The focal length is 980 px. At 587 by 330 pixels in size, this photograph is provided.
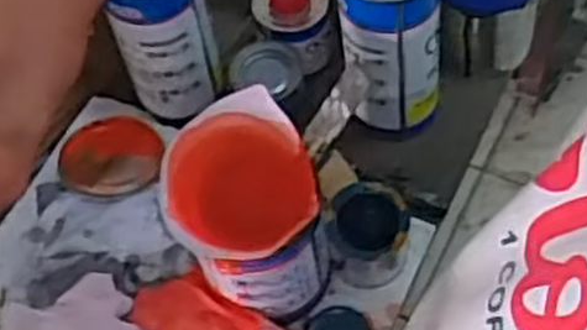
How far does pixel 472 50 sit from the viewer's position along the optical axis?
0.937 meters

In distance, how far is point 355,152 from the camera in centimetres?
88.8

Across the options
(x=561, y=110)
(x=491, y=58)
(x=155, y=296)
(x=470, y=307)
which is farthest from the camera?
(x=561, y=110)

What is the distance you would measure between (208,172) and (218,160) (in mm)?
12

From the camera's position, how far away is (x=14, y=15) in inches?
14.03

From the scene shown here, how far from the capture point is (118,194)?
2.906 feet

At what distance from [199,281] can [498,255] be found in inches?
16.75

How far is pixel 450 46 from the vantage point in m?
0.930

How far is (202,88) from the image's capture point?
893mm

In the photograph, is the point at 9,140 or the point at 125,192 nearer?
the point at 9,140

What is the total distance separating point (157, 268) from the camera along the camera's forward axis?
0.847 metres

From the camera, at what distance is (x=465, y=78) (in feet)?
3.137

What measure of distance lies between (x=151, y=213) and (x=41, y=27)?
514 millimetres

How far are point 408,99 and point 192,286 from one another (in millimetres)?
249

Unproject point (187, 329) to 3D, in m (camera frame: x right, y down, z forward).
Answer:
(-0.085, 0.132, 0.801)

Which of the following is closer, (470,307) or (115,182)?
(470,307)

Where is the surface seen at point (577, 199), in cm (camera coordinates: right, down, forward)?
(10.6, 1.3, 36.4)

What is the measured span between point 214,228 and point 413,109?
0.763ft

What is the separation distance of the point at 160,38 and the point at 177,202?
163mm

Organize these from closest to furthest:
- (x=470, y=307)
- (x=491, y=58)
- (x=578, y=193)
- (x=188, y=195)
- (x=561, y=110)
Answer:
(x=578, y=193), (x=470, y=307), (x=188, y=195), (x=491, y=58), (x=561, y=110)

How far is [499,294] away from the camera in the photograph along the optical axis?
40.3 cm

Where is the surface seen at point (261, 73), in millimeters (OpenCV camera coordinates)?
(-29, -84, 895)

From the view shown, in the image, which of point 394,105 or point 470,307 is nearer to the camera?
point 470,307
